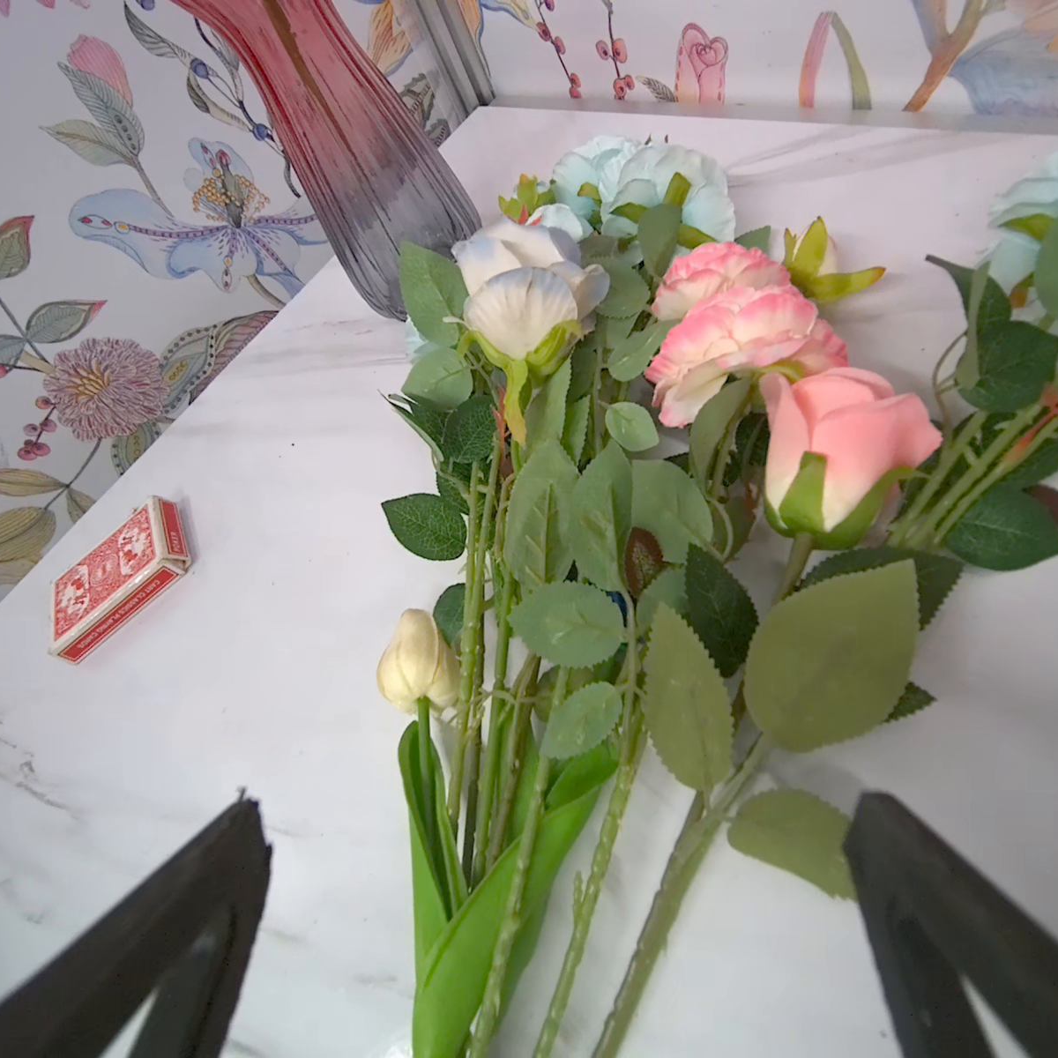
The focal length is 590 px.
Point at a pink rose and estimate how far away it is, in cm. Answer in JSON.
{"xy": [753, 328], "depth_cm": 22.0}
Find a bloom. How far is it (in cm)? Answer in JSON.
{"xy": [107, 387], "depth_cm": 52.0}
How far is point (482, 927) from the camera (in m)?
0.19
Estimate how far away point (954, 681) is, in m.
0.20
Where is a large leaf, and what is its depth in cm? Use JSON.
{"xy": [835, 641], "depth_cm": 19.5}
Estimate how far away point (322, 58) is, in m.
0.32
